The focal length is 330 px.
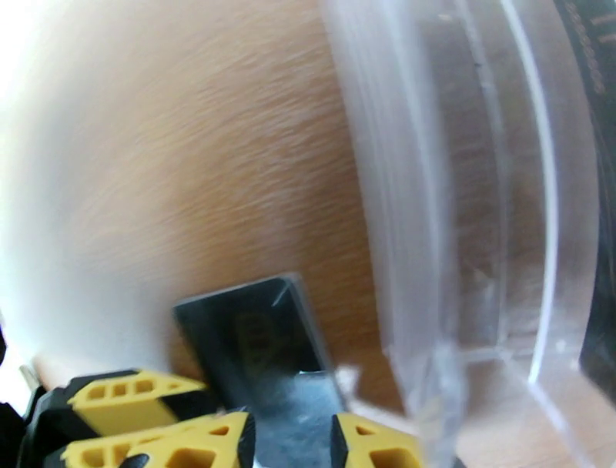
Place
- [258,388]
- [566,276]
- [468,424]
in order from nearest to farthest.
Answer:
[566,276]
[468,424]
[258,388]

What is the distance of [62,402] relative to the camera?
0.096 metres

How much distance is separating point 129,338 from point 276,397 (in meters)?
0.084

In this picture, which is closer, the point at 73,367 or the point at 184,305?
the point at 184,305

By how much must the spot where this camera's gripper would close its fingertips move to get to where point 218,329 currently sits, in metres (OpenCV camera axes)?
(-0.031, -0.024, 0.017)

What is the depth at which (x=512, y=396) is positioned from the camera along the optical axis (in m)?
0.072

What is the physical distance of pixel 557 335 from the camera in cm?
6.2

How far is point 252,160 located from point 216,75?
0.028 metres

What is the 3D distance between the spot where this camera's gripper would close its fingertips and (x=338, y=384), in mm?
14

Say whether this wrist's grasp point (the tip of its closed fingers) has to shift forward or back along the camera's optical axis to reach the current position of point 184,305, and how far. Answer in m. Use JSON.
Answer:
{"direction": "forward", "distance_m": 0.022}

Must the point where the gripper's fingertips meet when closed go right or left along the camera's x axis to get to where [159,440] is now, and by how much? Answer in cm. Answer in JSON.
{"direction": "left", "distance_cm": 3.8}

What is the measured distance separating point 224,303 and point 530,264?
90mm

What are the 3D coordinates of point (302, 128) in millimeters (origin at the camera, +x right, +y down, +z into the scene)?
(0, -31, 75)

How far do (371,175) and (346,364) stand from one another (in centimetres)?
5.4

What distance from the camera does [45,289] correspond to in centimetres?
18.8

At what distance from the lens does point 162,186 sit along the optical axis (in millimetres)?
99

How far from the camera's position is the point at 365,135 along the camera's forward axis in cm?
6.9

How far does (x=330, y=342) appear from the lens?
0.298 ft

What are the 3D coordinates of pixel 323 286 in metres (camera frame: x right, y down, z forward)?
(0.006, 0.008, 0.086)

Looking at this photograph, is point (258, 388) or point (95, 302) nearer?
point (258, 388)

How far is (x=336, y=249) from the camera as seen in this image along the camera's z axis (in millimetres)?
81

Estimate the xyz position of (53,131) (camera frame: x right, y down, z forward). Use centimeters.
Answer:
(-13.4, -6.8, 12.3)

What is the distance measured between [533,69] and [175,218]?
0.366 ft

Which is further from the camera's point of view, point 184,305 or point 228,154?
point 184,305

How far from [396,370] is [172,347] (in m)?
0.091

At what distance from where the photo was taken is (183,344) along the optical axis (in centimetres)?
12.1

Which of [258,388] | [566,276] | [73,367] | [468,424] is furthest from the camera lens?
[73,367]
